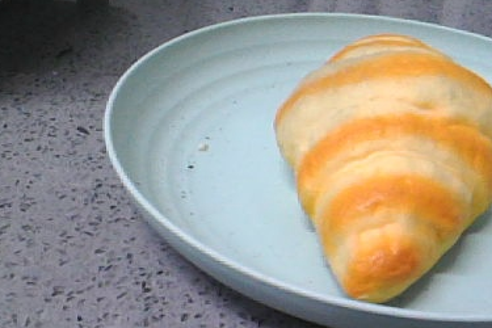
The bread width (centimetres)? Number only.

7.4

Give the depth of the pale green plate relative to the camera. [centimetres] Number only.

23.1

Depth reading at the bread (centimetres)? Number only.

19.0

